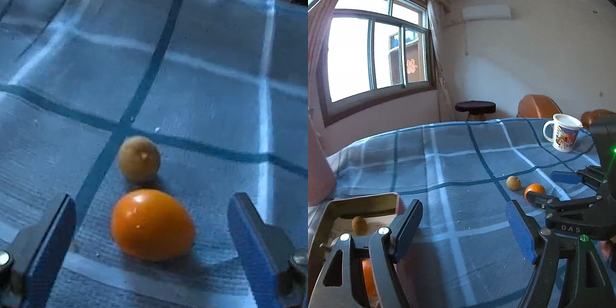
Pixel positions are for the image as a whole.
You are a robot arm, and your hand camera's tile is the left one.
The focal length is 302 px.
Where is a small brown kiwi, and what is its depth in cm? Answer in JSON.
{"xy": [139, 157], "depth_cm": 17.1}
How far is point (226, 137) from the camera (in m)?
0.212
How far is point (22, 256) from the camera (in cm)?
7.6
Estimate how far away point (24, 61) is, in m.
0.264
